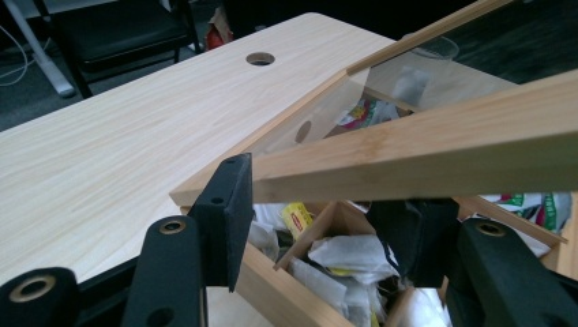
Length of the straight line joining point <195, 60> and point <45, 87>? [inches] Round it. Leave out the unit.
58

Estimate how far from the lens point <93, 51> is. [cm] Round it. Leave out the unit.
93

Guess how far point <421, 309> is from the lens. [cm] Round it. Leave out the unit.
17

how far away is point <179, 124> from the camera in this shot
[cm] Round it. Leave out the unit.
38

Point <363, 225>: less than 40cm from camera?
yes

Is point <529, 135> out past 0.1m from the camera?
no

